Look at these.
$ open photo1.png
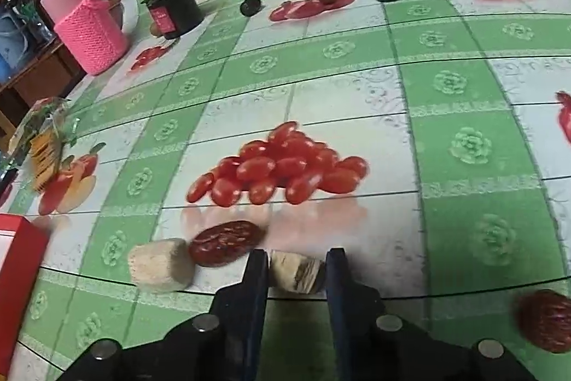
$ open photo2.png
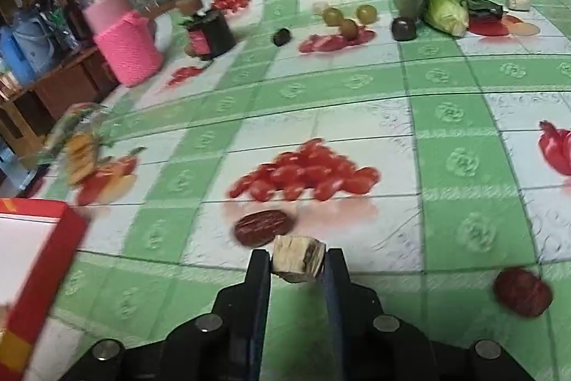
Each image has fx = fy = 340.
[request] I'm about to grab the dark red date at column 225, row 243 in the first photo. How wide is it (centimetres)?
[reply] 1.7 centimetres
